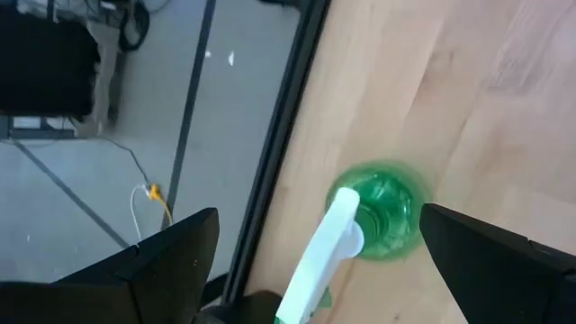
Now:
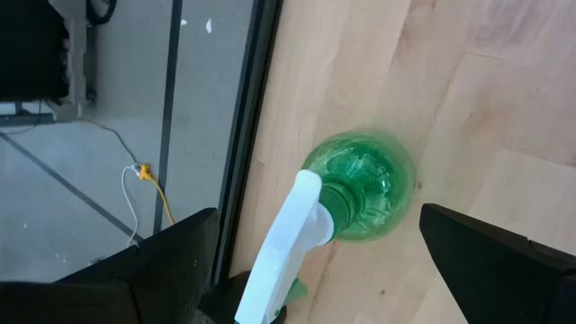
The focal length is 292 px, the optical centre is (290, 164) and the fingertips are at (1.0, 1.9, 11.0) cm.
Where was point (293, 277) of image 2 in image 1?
[326, 284]
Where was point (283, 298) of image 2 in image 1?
[317, 302]
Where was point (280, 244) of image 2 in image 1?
[320, 251]
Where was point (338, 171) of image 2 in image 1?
[365, 194]
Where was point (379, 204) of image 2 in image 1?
[400, 227]
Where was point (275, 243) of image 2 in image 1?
[314, 250]
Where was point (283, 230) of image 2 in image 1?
[322, 240]
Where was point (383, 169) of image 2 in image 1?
[405, 196]
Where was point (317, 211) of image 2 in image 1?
[352, 226]
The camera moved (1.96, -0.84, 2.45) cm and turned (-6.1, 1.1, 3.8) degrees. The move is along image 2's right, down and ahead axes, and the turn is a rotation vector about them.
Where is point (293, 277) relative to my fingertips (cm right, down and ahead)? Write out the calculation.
In image 1: (326, 284)
Lens distortion: small
Corrected for the turn = (326, 284) rotated by (6.1, -1.1, -3.8) degrees = (326, 247)
Disparity in x = 326 − 293 = 33 px
Pixels from centre = 326 − 290 = 36 px
Depth = (focal length × move right − pixels from centre × move ahead) / disparity = (292 × 1.96 − 36 × 2.45) / 33 = (572.32 − 88.2) / 33 = 484.12 / 33 = 14.7 cm
Right of the camera = (x − centre x) × depth / focal length = (293 − 290) × 14.7 / 292 = 0.2 cm
Down from the camera = (y − centre y) × depth / focal length = (277 − 164) × 14.7 / 292 = 5.7 cm
Offset = (right, down, depth) − fingertips = (0.2, 5.7, 14.7) − (1.0, 1.9, 11.0) = (-0.8, 3.8, 3.7) cm
Is that point where the fingertips would close? no
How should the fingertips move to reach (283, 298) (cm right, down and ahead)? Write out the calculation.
In image 1: (317, 302)
Lens distortion: small
Corrected for the turn = (317, 302) rotated by (6.1, -1.1, -3.8) degrees = (318, 264)
Disparity in x = 318 − 283 = 35 px
Pixels from centre = 318 − 290 = 28 px
Depth = (focal length × move right − pixels from centre × move ahead) / disparity = (292 × 1.96 − 28 × 2.45) / 35 = (572.32 − 68.6) / 35 = 503.72 / 35 = 14.4 cm
Right of the camera = (x − centre x) × depth / focal length = (283 − 290) × 14.4 / 292 = -0.3 cm
Down from the camera = (y − centre y) × depth / focal length = (298 − 164) × 14.4 / 292 = 6.6 cm
Offset = (right, down, depth) − fingertips = (-0.3, 6.6, 14.4) − (1.0, 1.9, 11.0) = (-1.3, 4.7, 3.4) cm
Is that point where the fingertips would close? no
